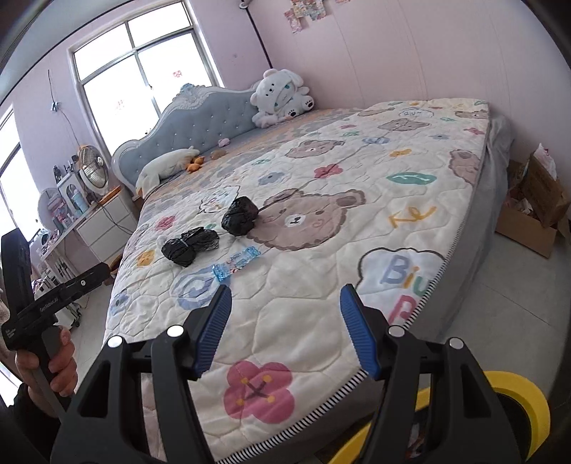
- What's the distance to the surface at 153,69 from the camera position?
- 157.8 cm
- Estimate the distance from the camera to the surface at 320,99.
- 190.7 cm
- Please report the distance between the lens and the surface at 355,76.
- 140.2 cm
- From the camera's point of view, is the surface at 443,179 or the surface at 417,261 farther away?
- The surface at 443,179
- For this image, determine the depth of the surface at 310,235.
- 35.3 cm
